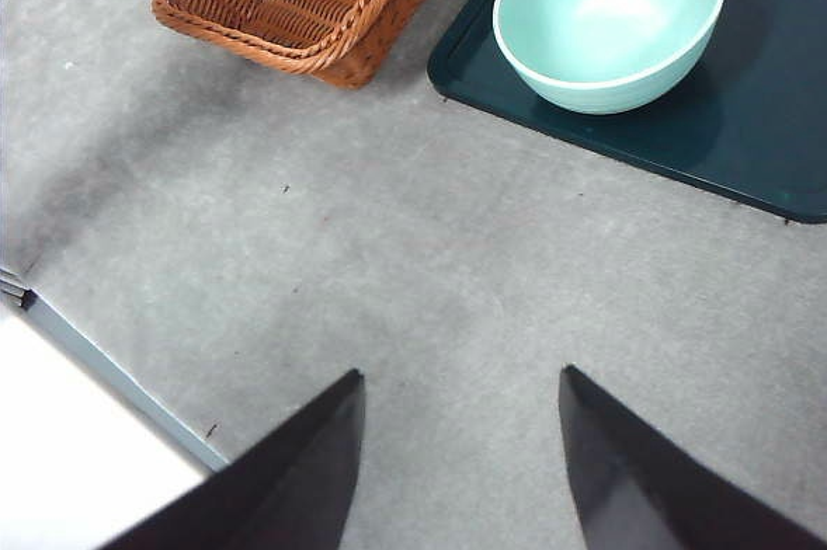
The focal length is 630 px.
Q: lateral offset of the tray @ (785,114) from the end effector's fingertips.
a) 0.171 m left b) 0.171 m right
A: b)
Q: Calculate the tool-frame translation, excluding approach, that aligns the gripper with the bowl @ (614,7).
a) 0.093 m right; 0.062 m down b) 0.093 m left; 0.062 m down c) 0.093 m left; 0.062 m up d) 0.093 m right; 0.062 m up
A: d)
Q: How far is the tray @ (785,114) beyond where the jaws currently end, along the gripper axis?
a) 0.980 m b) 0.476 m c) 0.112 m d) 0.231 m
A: d)
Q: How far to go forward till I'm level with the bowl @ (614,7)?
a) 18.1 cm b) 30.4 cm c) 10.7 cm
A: b)
